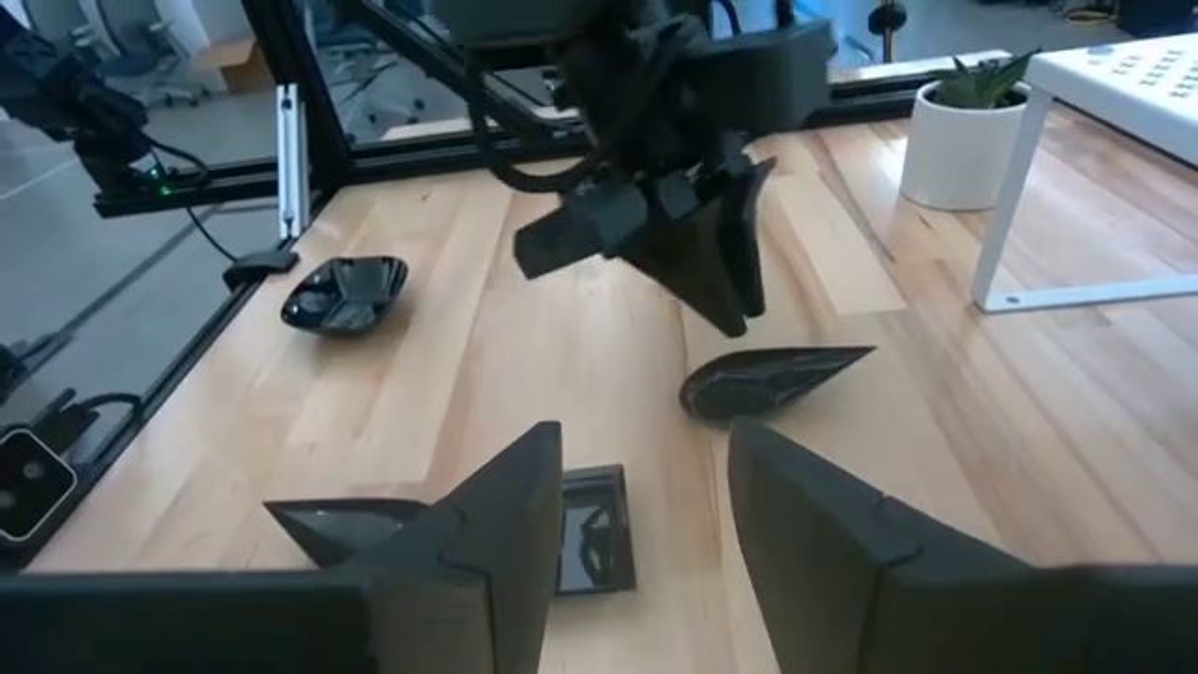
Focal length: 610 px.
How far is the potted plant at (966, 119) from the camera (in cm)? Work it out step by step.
Real size ≈ 9.7 cm
Edges: (948, 209), (977, 68)
Apparent size = sqrt((977 - 948)^2 + (209 - 68)^2) = 144 px
Depth = focal length * real size / apparent size = 610 * 9.7 / 144 = 41.1 cm
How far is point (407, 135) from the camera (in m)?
0.71
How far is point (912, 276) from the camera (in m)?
0.39
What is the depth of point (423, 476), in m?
0.31
